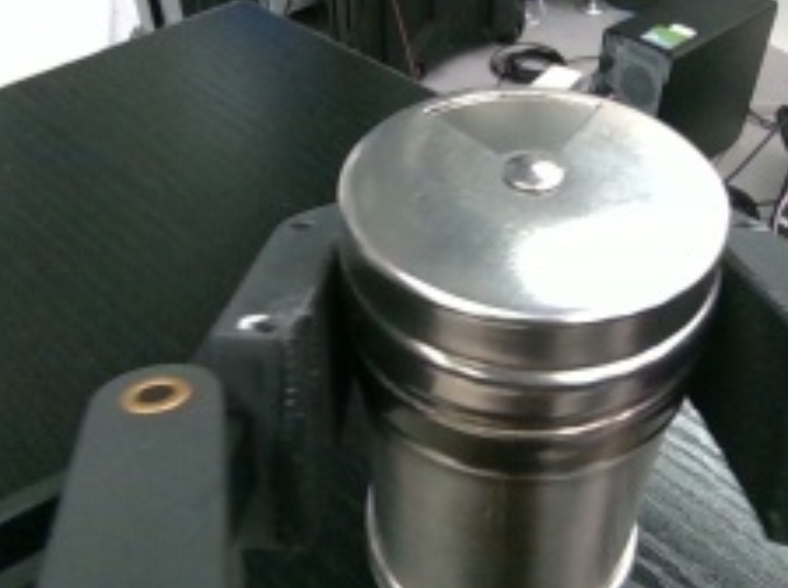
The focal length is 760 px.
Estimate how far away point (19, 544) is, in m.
0.07
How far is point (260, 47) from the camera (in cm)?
27.1
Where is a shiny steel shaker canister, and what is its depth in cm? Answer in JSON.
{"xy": [534, 208], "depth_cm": 7.6}
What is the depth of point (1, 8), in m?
1.49
